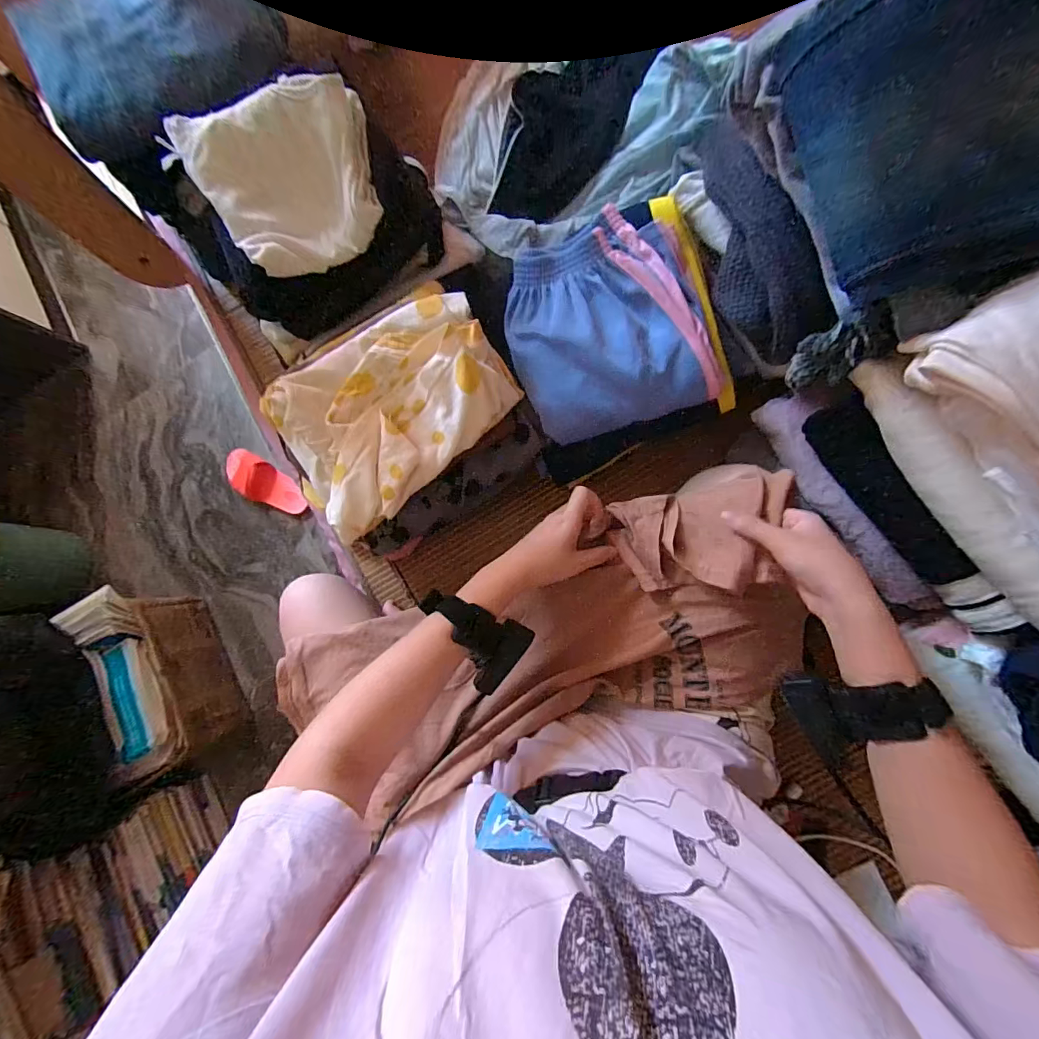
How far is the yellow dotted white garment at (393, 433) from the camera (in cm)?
47.7
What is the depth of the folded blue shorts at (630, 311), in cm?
50.3
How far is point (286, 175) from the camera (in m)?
0.458
